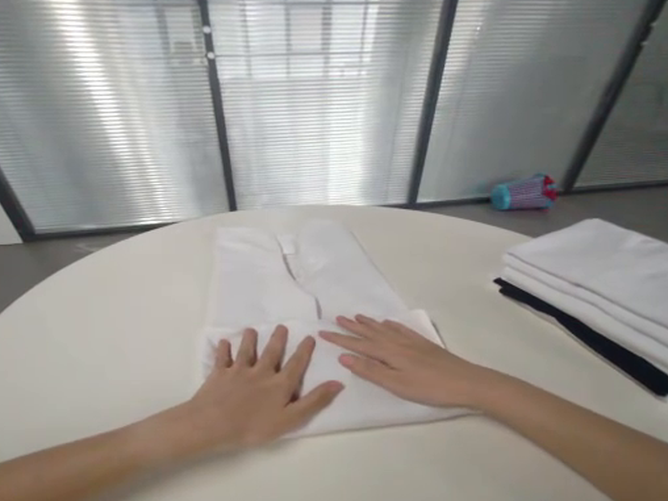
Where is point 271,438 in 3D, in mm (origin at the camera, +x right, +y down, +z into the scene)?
(-47, 186, 300)

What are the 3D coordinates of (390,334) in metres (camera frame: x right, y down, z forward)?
(0.057, 0.115, 0.434)

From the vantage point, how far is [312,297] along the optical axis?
50.8 centimetres

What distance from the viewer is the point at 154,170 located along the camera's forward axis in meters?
5.298

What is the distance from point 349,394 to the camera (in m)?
0.347

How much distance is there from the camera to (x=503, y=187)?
258.3 centimetres

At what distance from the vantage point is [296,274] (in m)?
0.567

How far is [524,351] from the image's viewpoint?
446 millimetres

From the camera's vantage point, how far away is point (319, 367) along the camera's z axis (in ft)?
1.257

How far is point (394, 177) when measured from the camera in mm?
3028

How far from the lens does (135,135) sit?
185.37 inches

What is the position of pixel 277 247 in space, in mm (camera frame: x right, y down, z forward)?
(-88, -5, 630)
